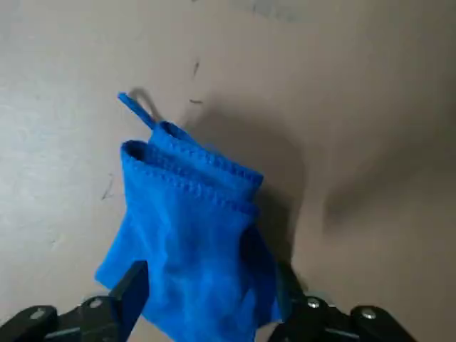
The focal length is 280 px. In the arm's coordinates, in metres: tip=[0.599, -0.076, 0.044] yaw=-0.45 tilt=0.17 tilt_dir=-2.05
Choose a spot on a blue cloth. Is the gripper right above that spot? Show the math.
Blue cloth: pixel (186, 236)
Spot straight below the gripper: (213, 268)
Error right in the picture ~ -0.013 m
Error up in the picture ~ 0.026 m
Picture right, in the arm's axes = (cos(yaw), sin(yaw)) = (cos(-0.45), sin(-0.45)) = (0.900, -0.435)
Picture up, in the arm's axes = (-sin(yaw), cos(yaw)) = (0.435, 0.900)
Move = error right * picture right + error up * picture up = -0.013 * (0.900, -0.435) + 0.026 * (0.435, 0.900) = (0.000, 0.029) m
New position = tip + move = (0.599, -0.076) + (0.000, 0.029) = (0.599, -0.047) m
Distance to move = sqrt(0.000**2 + 0.029**2) = 0.029 m
Lined up (within 0.02 m)? 0.029 >= 0.02, so no
